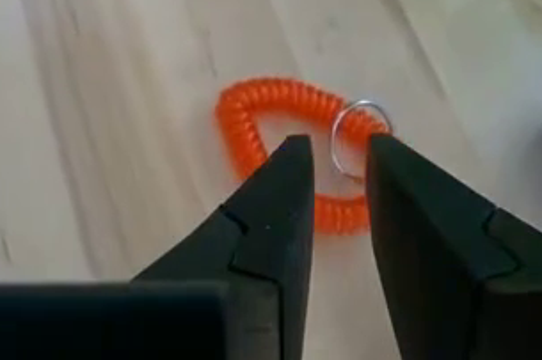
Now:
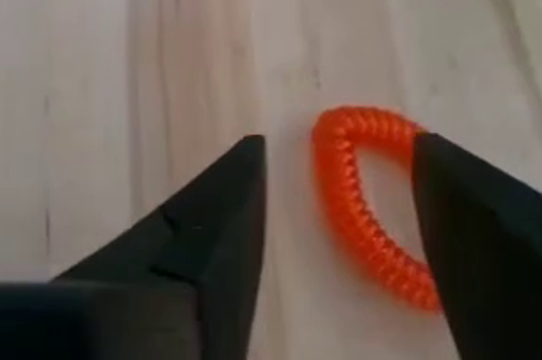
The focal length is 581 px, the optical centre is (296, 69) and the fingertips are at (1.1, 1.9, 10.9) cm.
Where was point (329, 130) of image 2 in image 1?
[229, 107]
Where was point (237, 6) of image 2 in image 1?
[130, 19]
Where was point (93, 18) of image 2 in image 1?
[2, 57]
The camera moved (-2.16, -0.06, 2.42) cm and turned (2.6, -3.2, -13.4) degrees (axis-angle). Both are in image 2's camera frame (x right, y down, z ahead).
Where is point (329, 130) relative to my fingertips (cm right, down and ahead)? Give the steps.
In image 1: (229, 107)
Lens distortion: small
With the camera's turn undone = (229, 107) rotated by (-2.6, 3.2, 13.4) degrees = (251, 120)
Disparity in x = 251 - 329 = -78 px
Pixels from centre = 251 - 296 = -45 px
Depth = (focal length * move right - pixels from centre * move ahead) / disparity = (581 * (-2.16) - (-45) * 2.42) / (-78) = (-1254.96 - (-108.9)) / (-78) = -1146.06 / (-78) = 14.7 cm
Right of the camera = (x - centre x) * depth / focal length = (329 - 296) * 14.7 / 581 = 0.8 cm
Down from the camera = (y - centre y) * depth / focal length = (130 - 69) * 14.7 / 581 = 1.5 cm
Offset = (right, down, depth) - fingertips = (0.8, 1.5, 14.7) - (1.1, 1.9, 10.9) = (-0.3, -0.4, 3.8) cm
If I closed now, would that point be between the fingertips? no
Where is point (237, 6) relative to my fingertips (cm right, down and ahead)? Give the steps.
In image 1: (130, 19)
Lens distortion: small
With the camera's turn undone = (130, 19) rotated by (-2.6, 3.2, 13.4) degrees = (178, 13)
Disparity in x = 178 - 237 = -59 px
Pixels from centre = 178 - 296 = -118 px
Depth = (focal length * move right - pixels from centre * move ahead) / disparity = (581 * (-2.16) - (-118) * 2.42) / (-59) = (-1254.96 - (-285.56)) / (-59) = -969.4 / (-59) = 16.4 cm
Right of the camera = (x - centre x) * depth / focal length = (237 - 296) * 16.4 / 581 = -1.7 cm
Down from the camera = (y - centre y) * depth / focal length = (6 - 69) * 16.4 / 581 = -1.8 cm
Offset = (right, down, depth) - fingertips = (-1.7, -1.8, 16.4) - (1.1, 1.9, 10.9) = (-2.8, -3.7, 5.5) cm
If I closed now, would that point be between the fingertips? no
